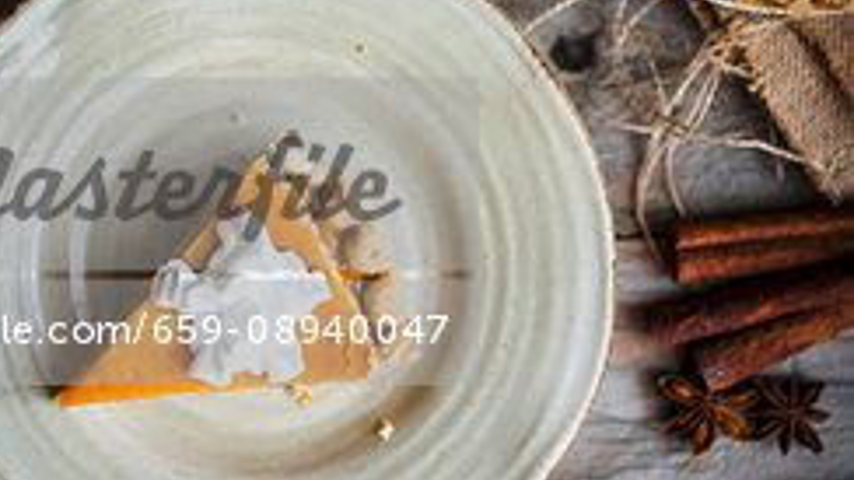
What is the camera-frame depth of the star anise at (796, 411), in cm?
99.0
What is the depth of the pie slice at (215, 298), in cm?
95.1
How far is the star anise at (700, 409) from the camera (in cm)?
98.8
